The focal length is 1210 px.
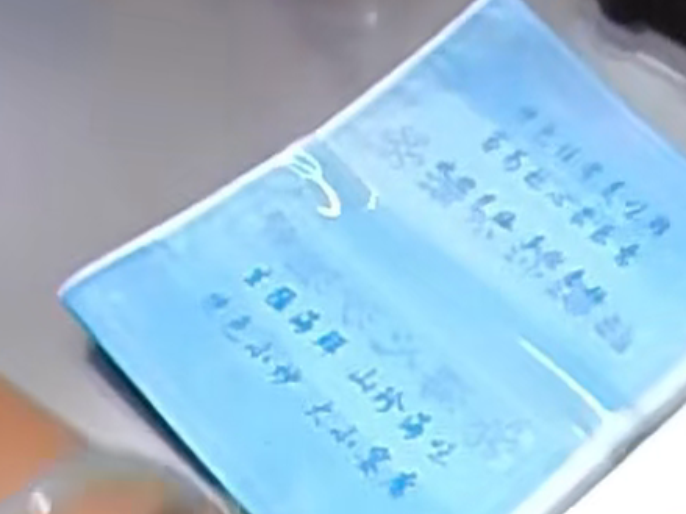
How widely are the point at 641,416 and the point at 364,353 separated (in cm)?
7.2

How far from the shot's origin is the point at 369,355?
31.3 cm

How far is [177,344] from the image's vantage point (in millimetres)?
310

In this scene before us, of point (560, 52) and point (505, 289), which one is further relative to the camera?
point (560, 52)

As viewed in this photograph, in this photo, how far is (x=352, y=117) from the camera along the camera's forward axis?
0.357 metres

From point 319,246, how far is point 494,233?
0.158 ft

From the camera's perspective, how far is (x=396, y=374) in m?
0.306

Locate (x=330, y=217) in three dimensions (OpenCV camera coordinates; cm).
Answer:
(-0.3, -1.1, 33.5)

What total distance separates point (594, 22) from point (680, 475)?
0.538ft

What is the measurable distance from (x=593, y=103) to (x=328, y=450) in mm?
132

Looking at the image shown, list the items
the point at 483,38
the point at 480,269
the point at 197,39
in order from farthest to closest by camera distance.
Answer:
the point at 197,39
the point at 483,38
the point at 480,269

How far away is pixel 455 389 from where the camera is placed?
0.994ft

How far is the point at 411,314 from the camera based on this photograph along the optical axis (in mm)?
318

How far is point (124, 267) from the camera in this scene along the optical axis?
31.9 cm

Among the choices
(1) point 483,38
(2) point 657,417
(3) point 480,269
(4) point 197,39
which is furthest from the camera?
(4) point 197,39

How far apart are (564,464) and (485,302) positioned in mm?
52

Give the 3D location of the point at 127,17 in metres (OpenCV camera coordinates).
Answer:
(-0.177, -0.198, 1.033)

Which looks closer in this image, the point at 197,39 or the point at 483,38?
the point at 483,38

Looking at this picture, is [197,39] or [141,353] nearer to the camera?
[141,353]

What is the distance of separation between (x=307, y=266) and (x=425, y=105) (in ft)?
0.207

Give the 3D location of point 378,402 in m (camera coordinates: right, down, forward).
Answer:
(0.009, 0.036, 0.303)

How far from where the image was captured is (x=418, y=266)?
32.8cm

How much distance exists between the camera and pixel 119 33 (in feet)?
3.485
